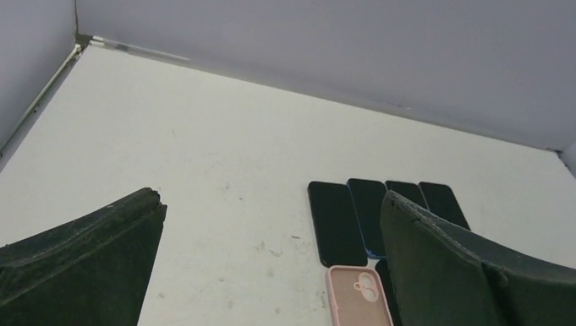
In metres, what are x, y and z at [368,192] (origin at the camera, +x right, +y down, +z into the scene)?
(0.134, 0.049, 0.617)

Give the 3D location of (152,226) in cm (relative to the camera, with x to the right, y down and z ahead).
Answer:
(-5.1, 2.4, 13.7)

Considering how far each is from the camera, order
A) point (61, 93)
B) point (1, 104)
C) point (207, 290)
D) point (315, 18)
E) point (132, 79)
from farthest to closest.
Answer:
point (315, 18), point (132, 79), point (61, 93), point (1, 104), point (207, 290)

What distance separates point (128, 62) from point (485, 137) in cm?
80.9

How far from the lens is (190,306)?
16.42 inches

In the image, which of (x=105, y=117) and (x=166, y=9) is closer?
(x=105, y=117)

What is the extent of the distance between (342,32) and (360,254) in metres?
0.430

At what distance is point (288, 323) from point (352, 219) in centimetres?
19.3

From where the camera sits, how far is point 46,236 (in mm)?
93

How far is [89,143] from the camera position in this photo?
0.526 metres

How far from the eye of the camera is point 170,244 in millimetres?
459

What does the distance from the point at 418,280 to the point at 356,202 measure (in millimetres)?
492

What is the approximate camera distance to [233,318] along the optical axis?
422 mm

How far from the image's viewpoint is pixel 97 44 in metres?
0.698

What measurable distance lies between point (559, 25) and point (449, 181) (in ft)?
1.223

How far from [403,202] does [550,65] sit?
86.4cm

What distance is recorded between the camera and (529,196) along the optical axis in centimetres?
76.2

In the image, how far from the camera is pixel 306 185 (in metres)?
0.597

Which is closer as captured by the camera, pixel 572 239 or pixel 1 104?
pixel 1 104

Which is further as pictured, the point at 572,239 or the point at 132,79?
the point at 572,239

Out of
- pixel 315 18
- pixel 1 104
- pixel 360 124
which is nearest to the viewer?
pixel 1 104

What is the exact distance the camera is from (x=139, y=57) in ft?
2.289

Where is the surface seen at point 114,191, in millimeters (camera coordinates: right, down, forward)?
(-232, 38, 485)
